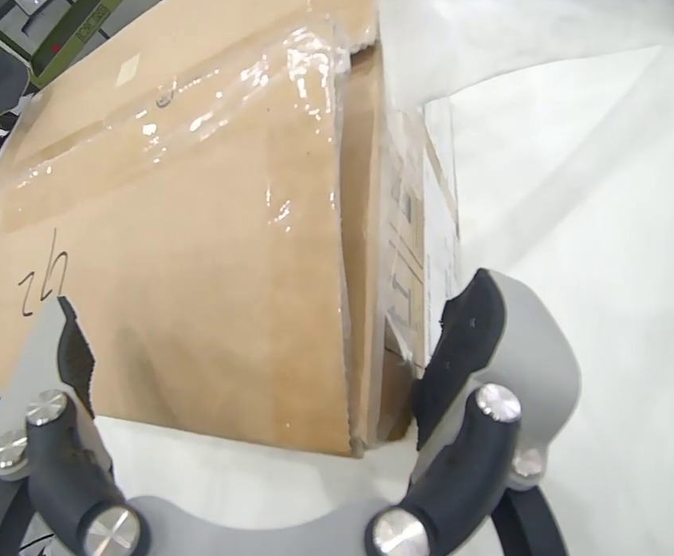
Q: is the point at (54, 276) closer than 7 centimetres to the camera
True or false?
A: False
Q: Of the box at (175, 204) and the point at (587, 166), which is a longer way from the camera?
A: point at (587, 166)
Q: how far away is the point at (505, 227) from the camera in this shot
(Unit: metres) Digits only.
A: 0.25
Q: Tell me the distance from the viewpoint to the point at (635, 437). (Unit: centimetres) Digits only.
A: 20
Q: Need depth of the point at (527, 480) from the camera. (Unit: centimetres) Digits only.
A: 8
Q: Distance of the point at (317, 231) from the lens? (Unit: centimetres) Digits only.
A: 10
